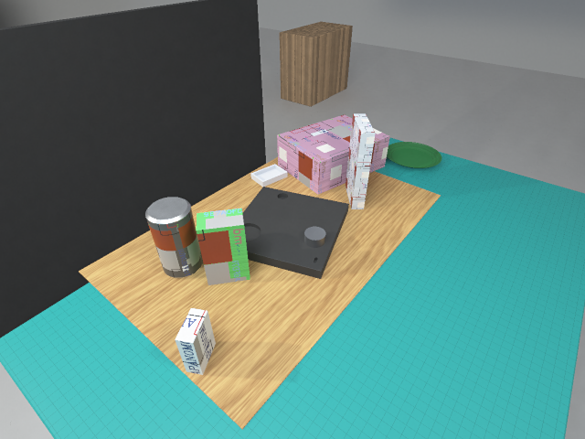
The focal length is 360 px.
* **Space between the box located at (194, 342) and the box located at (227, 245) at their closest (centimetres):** 10.0 centimeters
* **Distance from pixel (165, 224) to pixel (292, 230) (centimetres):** 23.1 centimeters
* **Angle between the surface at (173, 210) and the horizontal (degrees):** 0 deg
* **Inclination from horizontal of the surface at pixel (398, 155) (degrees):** 1 deg
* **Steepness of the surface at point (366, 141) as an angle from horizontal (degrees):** 90 deg
